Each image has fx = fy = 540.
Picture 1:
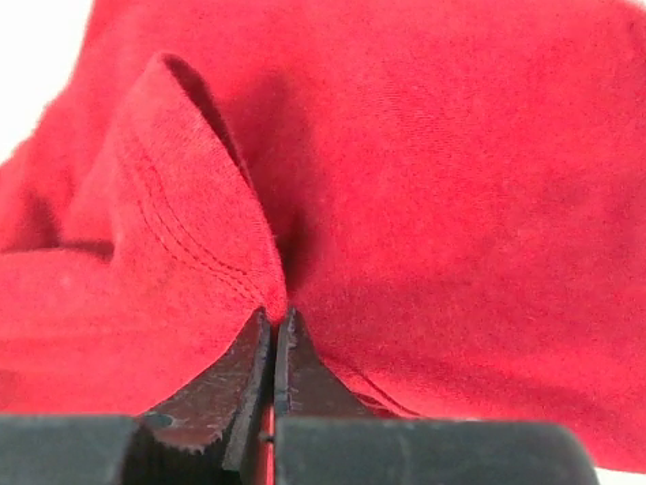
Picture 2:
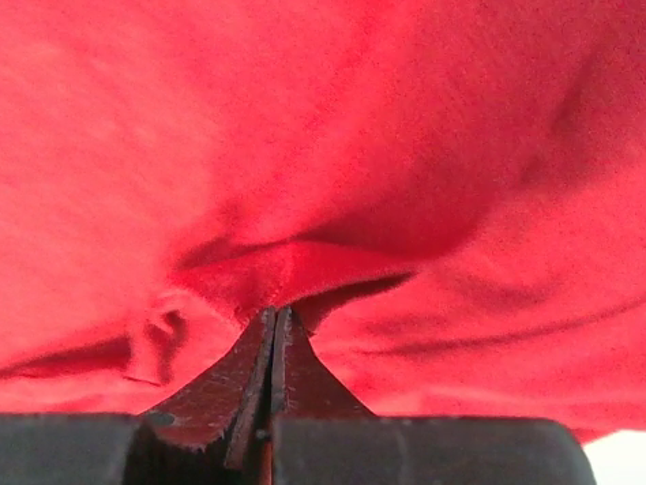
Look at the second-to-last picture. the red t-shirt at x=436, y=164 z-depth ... 17.9cm
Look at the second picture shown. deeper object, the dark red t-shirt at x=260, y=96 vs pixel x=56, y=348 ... pixel x=56, y=348
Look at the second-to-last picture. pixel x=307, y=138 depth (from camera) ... 18.8cm
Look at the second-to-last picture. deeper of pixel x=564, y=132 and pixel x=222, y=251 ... pixel x=564, y=132
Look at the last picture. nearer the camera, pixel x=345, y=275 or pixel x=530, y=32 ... pixel x=530, y=32
